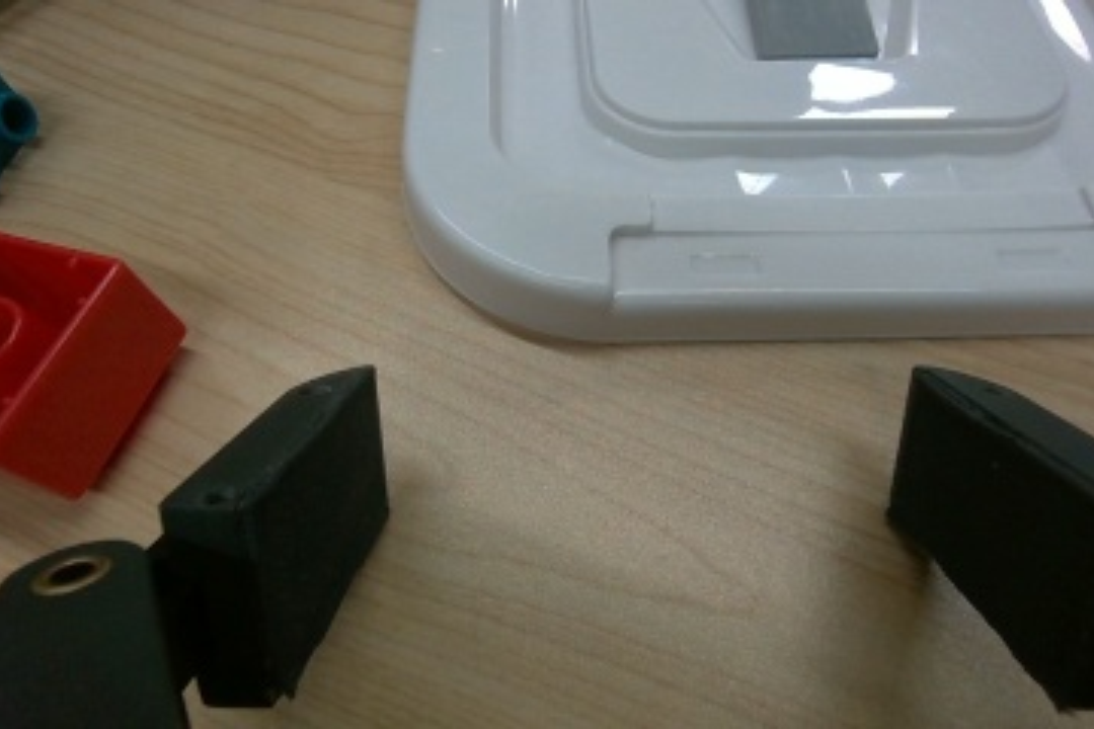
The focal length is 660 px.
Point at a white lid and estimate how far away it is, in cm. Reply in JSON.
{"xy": [852, 168], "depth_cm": 12.8}
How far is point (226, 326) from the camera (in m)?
0.117
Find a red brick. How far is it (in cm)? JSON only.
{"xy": [34, 347], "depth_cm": 9.3}
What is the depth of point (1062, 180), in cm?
12.6
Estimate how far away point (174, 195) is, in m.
0.132
